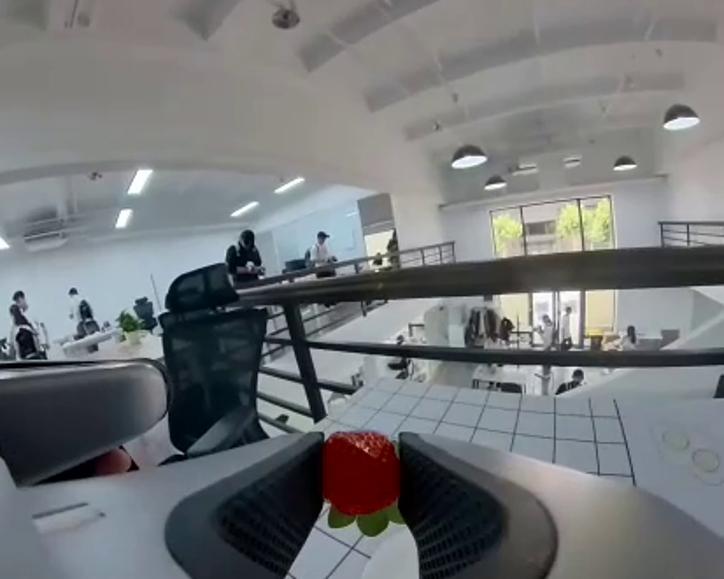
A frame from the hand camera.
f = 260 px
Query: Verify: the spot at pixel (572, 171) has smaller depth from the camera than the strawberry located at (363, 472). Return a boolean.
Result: false
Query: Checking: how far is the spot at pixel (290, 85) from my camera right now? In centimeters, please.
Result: Roughly 285.7 cm from the viewpoint.
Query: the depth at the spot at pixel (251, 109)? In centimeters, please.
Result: About 245.0 cm from the camera.
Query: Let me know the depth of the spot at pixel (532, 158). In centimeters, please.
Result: The camera is 487.8 cm from the spot at pixel (532, 158).
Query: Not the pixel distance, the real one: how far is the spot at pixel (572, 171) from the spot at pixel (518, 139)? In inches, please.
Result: Roughly 53.9 in.
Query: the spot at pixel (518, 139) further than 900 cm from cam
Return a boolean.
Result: false
